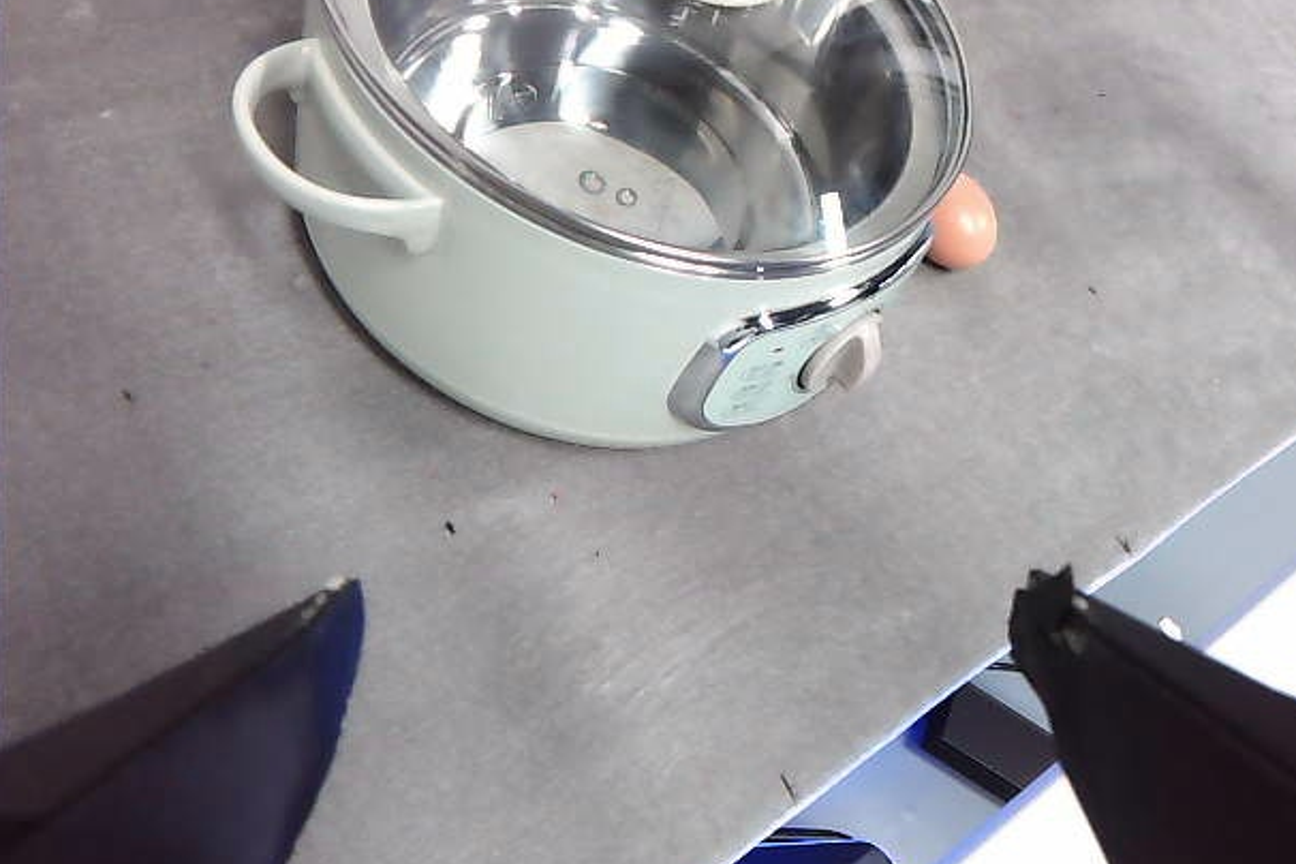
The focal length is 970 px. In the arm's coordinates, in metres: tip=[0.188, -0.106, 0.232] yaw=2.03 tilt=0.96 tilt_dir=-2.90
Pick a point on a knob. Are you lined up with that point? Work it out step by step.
Knob: at (845, 358)
Going straight down, the gripper lands at: (490, 857)
Offset right in the picture ≈ 0.101 m
Offset up in the picture ≈ 0.160 m
Picture right, in the arm's axes = (cos(yaw), sin(yaw)) = (cos(2.03), sin(2.03)) = (-0.443, 0.896)
Picture up, in the arm's axes = (-sin(yaw), cos(yaw)) = (-0.896, -0.443)
Move = offset right * picture right + offset up * picture up = 0.101 * (-0.443, 0.896) + 0.160 * (-0.896, -0.443) = (-0.188, 0.020) m
Target = tip + move = (0.188, -0.106) + (-0.188, 0.020) = (0.000, -0.086) m
Distance to move = sqrt((-0.188)^2 + 0.020^2) = 0.189 m
Lined up (within 0.02 m)? 0.189 >= 0.02, so no
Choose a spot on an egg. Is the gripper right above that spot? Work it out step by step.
Egg: at (965, 217)
Going straight down, the gripper lands at: (490, 857)
Offset right in the picture ≈ 0.212 m
Offset up in the picture ≈ 0.316 m
Picture right, in the arm's axes = (cos(yaw), sin(yaw)) = (cos(2.03), sin(2.03)) = (-0.443, 0.896)
Picture up, in the arm's axes = (-sin(yaw), cos(yaw)) = (-0.896, -0.443)
Move = offset right * picture right + offset up * picture up = 0.212 * (-0.443, 0.896) + 0.316 * (-0.896, -0.443) = (-0.377, 0.050) m
Target = tip + move = (0.188, -0.106) + (-0.377, 0.050) = (-0.189, -0.056) m
Distance to move = sqrt((-0.377)^2 + 0.050^2) = 0.380 m
Lined up (within 0.02 m)? 0.380 >= 0.02, so no
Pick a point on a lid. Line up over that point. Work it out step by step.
Lid: at (704, 90)
Going straight down, the gripper lands at: (490, 857)
Offset right in the picture ≈ 0.059 m
Offset up in the picture ≈ 0.334 m
Picture right, in the arm's axes = (cos(yaw), sin(yaw)) = (cos(2.03), sin(2.03)) = (-0.443, 0.896)
Picture up, in the arm's axes = (-sin(yaw), cos(yaw)) = (-0.896, -0.443)
Move = offset right * picture right + offset up * picture up = 0.059 * (-0.443, 0.896) + 0.334 * (-0.896, -0.443) = (-0.325, -0.095) m
Target = tip + move = (0.188, -0.106) + (-0.325, -0.095) = (-0.137, -0.201) m
Distance to move = sqrt((-0.325)^2 + (-0.095)^2) = 0.339 m
Lined up to begin with (within 0.02 m)? 0.339 >= 0.02, so no
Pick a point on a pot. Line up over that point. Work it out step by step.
Pot: at (631, 148)
Going straight down, the gripper lands at: (490, 857)
Offset right in the picture ≈ 0.031 m
Offset up in the picture ≈ 0.315 m
Picture right, in the arm's axes = (cos(yaw), sin(yaw)) = (cos(2.03), sin(2.03)) = (-0.443, 0.896)
Picture up, in the arm's axes = (-sin(yaw), cos(yaw)) = (-0.896, -0.443)
Move = offset right * picture right + offset up * picture up = 0.031 * (-0.443, 0.896) + 0.315 * (-0.896, -0.443) = (-0.296, -0.112) m
Target = tip + move = (0.188, -0.106) + (-0.296, -0.112) = (-0.108, -0.218) m
Distance to move = sqrt((-0.296)^2 + (-0.112)^2) = 0.316 m
Lined up to begin with (within 0.02 m)? 0.316 >= 0.02, so no
